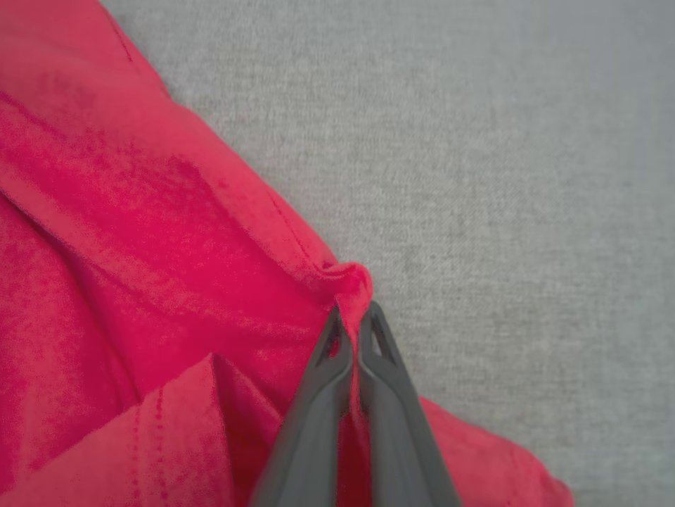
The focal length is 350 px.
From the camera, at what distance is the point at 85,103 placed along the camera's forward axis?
111 millimetres

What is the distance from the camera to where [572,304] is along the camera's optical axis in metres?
0.099

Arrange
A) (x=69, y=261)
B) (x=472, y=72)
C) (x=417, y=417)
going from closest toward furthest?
(x=417, y=417), (x=69, y=261), (x=472, y=72)

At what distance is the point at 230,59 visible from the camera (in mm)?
136

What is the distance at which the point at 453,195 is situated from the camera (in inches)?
4.41

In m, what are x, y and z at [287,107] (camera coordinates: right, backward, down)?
(-0.018, -0.127, -0.051)

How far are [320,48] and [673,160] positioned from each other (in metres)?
0.132

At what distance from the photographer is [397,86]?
12.8 cm

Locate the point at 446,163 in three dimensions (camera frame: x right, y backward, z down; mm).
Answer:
(36, -116, -30)

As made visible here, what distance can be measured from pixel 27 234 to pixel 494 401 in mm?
147

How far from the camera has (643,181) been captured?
0.368 ft

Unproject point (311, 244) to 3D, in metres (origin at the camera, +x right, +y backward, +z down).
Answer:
(-0.007, -0.102, -0.002)

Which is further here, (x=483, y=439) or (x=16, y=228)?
(x=16, y=228)

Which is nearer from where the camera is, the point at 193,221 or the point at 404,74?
the point at 193,221

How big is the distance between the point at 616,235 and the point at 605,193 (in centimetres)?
1.5

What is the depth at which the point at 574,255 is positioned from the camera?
104mm

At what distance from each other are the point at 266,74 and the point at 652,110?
5.57 inches

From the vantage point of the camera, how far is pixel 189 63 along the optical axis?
136 mm

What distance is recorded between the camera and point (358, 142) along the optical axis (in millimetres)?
120

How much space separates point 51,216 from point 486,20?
171 mm

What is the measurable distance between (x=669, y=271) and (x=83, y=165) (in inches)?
7.37

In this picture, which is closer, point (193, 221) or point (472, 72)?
point (193, 221)

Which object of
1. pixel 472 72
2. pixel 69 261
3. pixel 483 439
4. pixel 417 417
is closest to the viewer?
pixel 417 417
